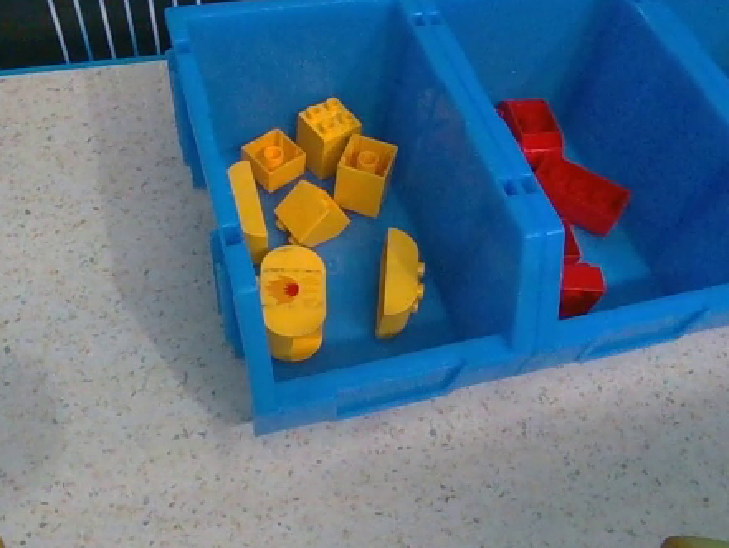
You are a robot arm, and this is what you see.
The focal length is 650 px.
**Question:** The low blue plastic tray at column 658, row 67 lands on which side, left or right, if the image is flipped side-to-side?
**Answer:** left

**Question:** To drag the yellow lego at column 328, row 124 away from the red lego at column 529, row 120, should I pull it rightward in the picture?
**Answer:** no

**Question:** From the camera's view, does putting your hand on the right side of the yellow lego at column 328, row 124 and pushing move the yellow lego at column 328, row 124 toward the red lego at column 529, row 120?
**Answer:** no

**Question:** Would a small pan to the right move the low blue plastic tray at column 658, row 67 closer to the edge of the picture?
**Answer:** no

